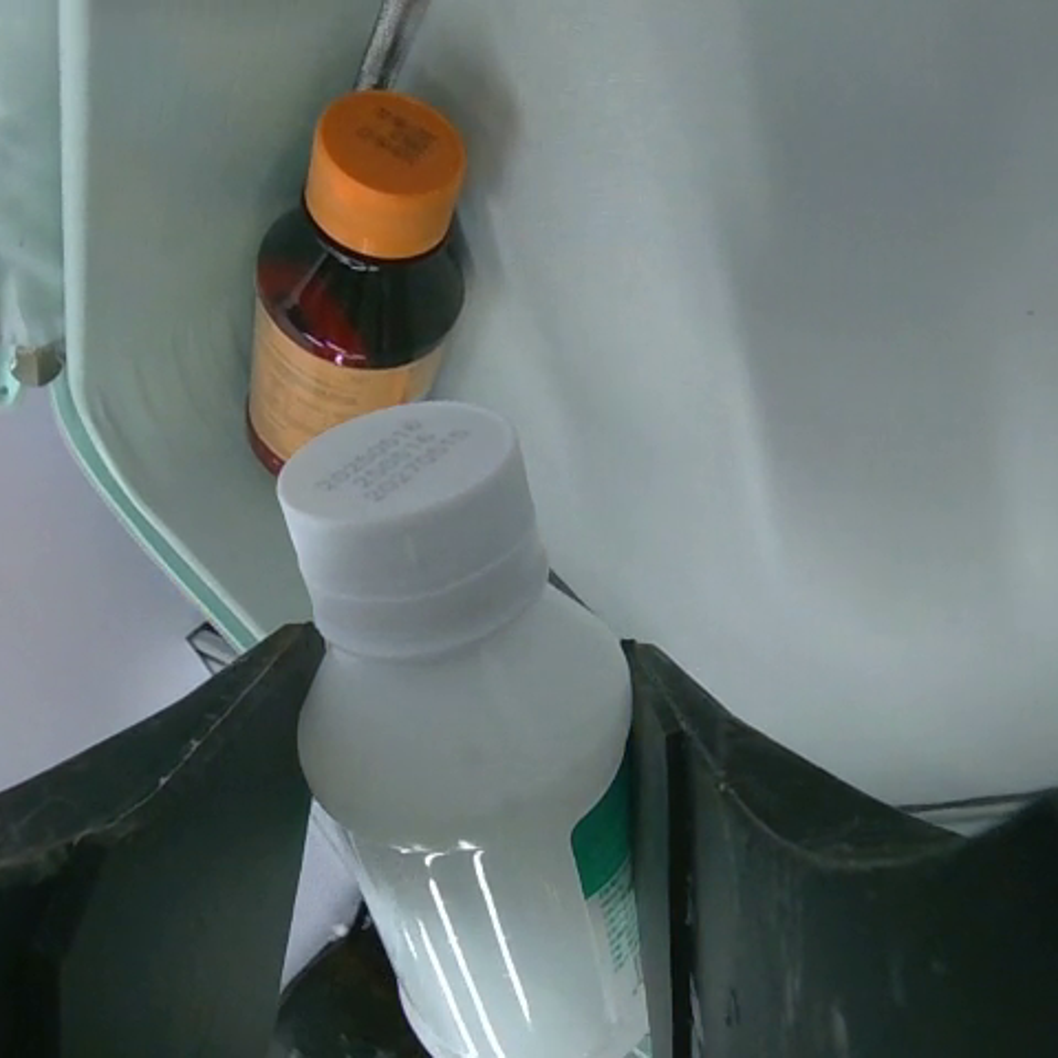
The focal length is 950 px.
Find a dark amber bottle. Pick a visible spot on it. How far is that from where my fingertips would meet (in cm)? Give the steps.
Where the fingertips would meet: at (472, 638), depth ≈ 14.9 cm
Dark amber bottle: at (360, 287), depth ≈ 19.7 cm
Ahead = object depth − fingertip depth = 19.7 − 14.9 = 4.8 cm
Right of the fingertips ≈ -2.5 cm
Down from the fingertips ≈ -6.7 cm
Distance = √(ahead² + right² + down²) = √(4.8² + (-2.5)² + (-6.7)²) = 8.6 cm
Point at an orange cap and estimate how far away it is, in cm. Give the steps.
Position in the image: (386, 142)
Opposite edges: (369, 254), (400, 96)
Apparent size = √((400 − 369)² + (254 − 96)²) = 161 px
Actual size ≈ 3.1 cm
Distance from the camera = focal length × actual size ÷ apparent size = 950 × 3.1 ÷ 161 = 18.3 cm
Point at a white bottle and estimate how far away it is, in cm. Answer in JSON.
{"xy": [463, 726], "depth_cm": 11.2}
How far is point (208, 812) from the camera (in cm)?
8.4
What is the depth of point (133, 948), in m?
0.069
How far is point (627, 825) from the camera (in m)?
0.121
